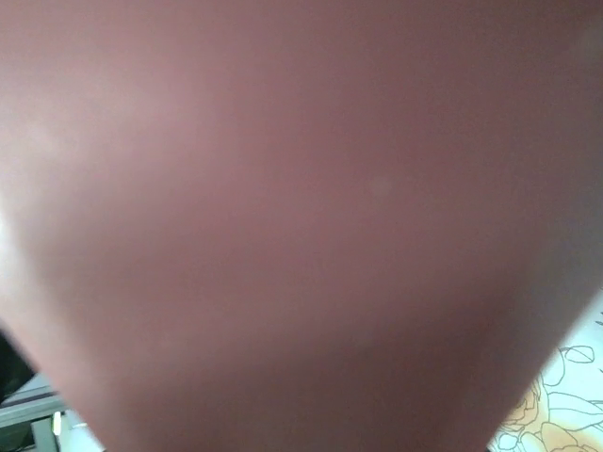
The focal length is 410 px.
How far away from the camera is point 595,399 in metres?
0.13

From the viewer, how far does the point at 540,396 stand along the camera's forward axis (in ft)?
0.49

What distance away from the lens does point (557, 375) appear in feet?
0.47

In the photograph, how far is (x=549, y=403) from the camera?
0.478ft

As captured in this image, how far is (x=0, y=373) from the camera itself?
0.17m

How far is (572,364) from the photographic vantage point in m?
0.14

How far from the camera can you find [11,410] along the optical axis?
553 millimetres

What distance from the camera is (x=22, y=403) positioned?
1.834ft
